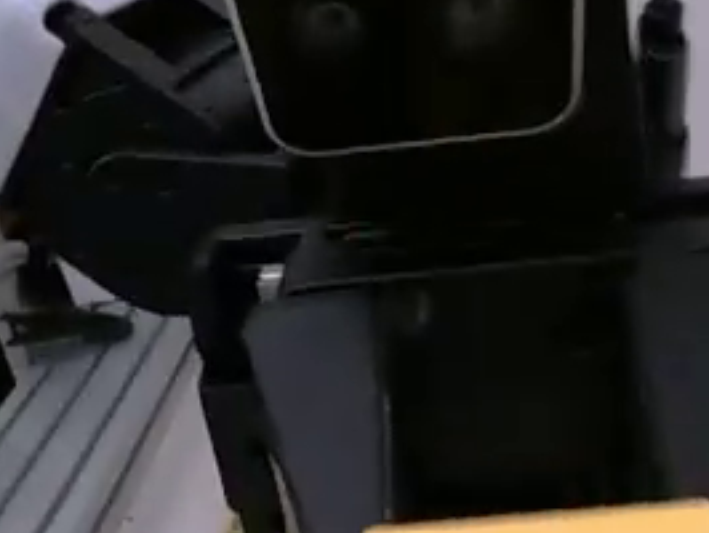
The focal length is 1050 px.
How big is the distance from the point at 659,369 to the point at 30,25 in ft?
0.544

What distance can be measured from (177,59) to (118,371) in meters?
0.594

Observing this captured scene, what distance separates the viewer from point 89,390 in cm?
79.0

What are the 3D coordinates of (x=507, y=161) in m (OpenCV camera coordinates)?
(0.023, -0.016, 0.161)

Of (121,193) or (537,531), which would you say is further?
(121,193)

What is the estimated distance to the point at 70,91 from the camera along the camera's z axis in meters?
0.237

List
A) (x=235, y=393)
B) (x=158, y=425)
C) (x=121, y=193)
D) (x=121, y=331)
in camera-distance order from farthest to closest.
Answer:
(x=121, y=331) → (x=158, y=425) → (x=121, y=193) → (x=235, y=393)

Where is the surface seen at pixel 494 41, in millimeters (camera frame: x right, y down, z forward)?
(17, -27, 125)

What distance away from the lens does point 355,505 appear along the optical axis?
12.3 centimetres

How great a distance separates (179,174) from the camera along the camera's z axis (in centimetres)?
23.1

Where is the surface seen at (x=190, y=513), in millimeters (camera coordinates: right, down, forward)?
(-102, 154, 648)

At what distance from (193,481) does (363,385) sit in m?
0.572

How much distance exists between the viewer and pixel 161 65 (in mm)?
241

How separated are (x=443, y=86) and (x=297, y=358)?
41mm

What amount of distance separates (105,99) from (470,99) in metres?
0.126

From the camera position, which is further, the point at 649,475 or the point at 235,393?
the point at 235,393

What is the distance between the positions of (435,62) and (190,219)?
0.119 metres

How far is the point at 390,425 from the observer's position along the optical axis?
0.133 metres

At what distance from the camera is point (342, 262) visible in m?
0.156

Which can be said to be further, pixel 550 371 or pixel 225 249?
pixel 225 249

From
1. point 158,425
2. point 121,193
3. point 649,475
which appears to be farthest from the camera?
point 158,425

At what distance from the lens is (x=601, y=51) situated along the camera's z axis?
5.89 inches

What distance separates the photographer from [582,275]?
0.146 m
